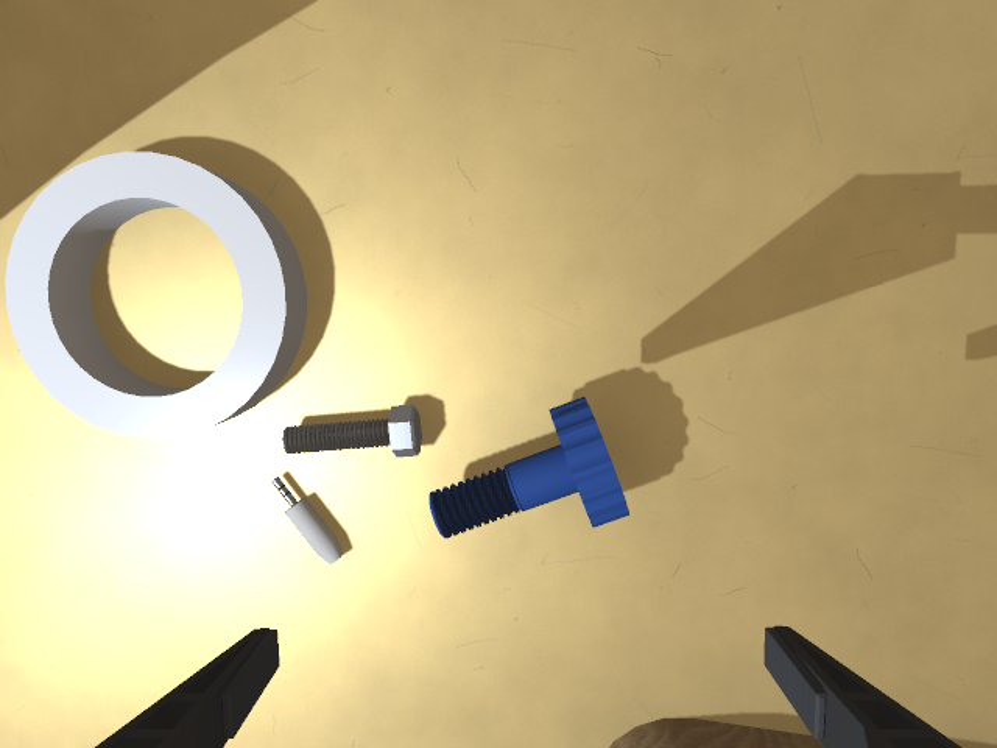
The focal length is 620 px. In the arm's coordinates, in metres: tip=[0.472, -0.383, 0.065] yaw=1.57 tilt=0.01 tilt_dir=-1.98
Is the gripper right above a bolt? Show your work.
Bolt: pixel (539, 479)
Going straight down, the gripper lands at: (519, 484)
Error right in the picture ~ 0.007 m
Error up in the picture ~ 0.002 m
Picture right, in the arm's axes = (cos(yaw), sin(yaw)) = (cos(1.57), sin(1.57)) = (0.001, 1.000)
Picture up, in the arm's axes = (-sin(yaw), cos(yaw)) = (-1.000, 0.001)
Move = error right * picture right + error up * picture up = 0.007 * (0.001, 1.000) + 0.002 * (-1.000, 0.001) = (-0.002, 0.007) m
Target = tip + move = (0.472, -0.383) + (-0.002, 0.007) = (0.470, -0.376) m
Distance to move = sqrt((-0.002)**2 + 0.007**2) = 0.007 m
Lined up (within 0.02 m)? 0.007 < 0.02, so yes
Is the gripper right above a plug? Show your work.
Plug: pixel (310, 525)
Going straight down, the gripper lands at: (519, 484)
Error right in the picture ~ -0.089 m
Error up in the picture ~ -0.024 m
Picture right, in the arm's axes = (cos(yaw), sin(yaw)) = (cos(1.57), sin(1.57)) = (0.001, 1.000)
Picture up, in the arm's axes = (-sin(yaw), cos(yaw)) = (-1.000, 0.001)
Move = error right * picture right + error up * picture up = -0.089 * (0.001, 1.000) + (-0.024) * (-1.000, 0.001) = (0.024, -0.089) m
Target = tip + move = (0.472, -0.383) + (0.024, -0.089) = (0.496, -0.472) m
Distance to move = sqrt(0.024**2 + (-0.089)**2) = 0.092 m
Lined up (within 0.02 m)? 0.092 >= 0.02, so no
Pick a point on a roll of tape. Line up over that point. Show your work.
Roll of tape: pixel (66, 312)
Going straight down, the gripper lands at: (519, 484)
Error right in the picture ~ -0.180 m
Error up in the picture ~ 0.068 m
Picture right, in the arm's axes = (cos(yaw), sin(yaw)) = (cos(1.57), sin(1.57)) = (0.001, 1.000)
Picture up, in the arm's axes = (-sin(yaw), cos(yaw)) = (-1.000, 0.001)
Move = error right * picture right + error up * picture up = -0.180 * (0.001, 1.000) + 0.068 * (-1.000, 0.001) = (-0.068, -0.180) m
Target = tip + move = (0.472, -0.383) + (-0.068, -0.180) = (0.404, -0.563) m
Distance to move = sqrt((-0.068)**2 + (-0.180)**2) = 0.192 m
Already lined up (within 0.02 m)? 0.192 >= 0.02, so no
